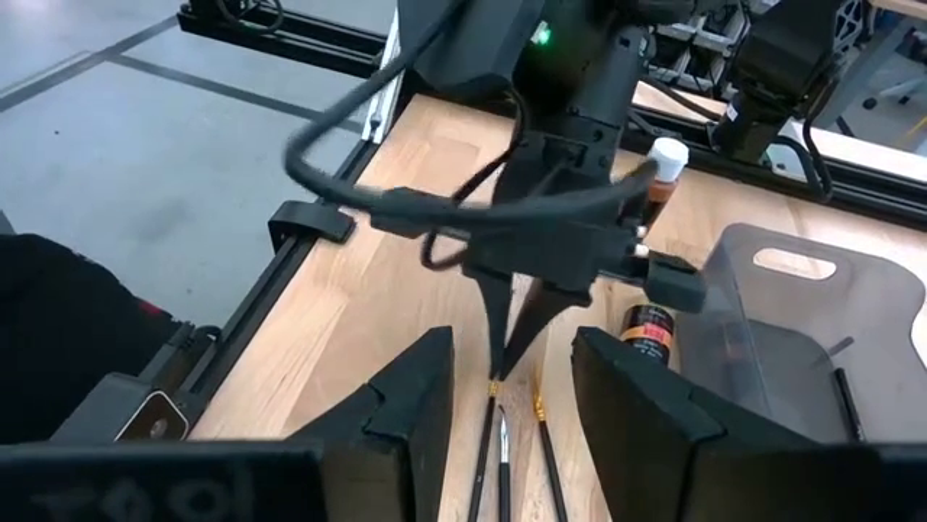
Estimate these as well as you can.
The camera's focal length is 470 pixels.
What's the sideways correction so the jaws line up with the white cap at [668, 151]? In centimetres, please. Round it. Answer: right: 13 cm
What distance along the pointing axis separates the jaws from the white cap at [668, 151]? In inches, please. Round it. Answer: 10 in
